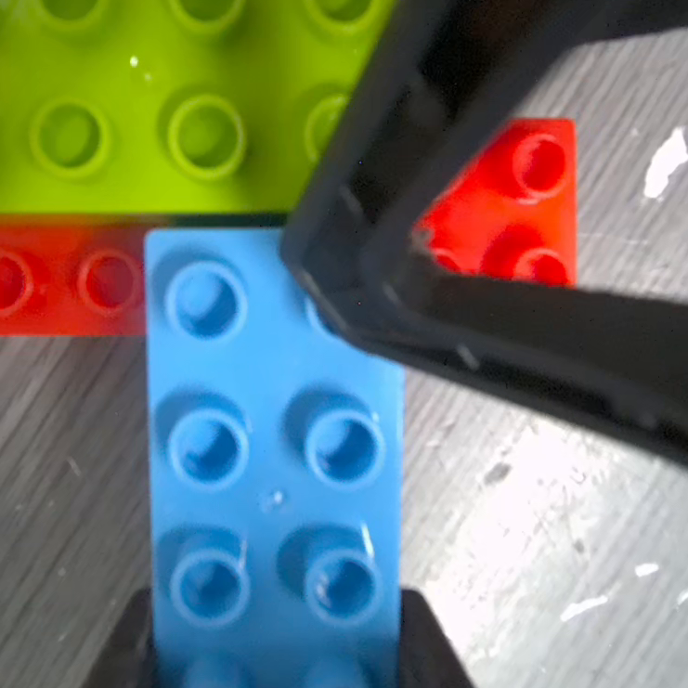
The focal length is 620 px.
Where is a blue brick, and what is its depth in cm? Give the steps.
Location: (277, 408)
Endpoints: (151, 494), (399, 488)
Size in the image = √((399 − 151)² + (494 − 488)²) = 248 px
Physical size ≈ 3.1 cm
Distance = focal length × physical size / size in the image = 620 × 3.1 / 248 = 7.8 cm
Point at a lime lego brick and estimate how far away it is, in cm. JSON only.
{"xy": [115, 79], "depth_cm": 7.5}
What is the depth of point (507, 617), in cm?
11.6
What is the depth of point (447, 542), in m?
0.115
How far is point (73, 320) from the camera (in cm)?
9.1
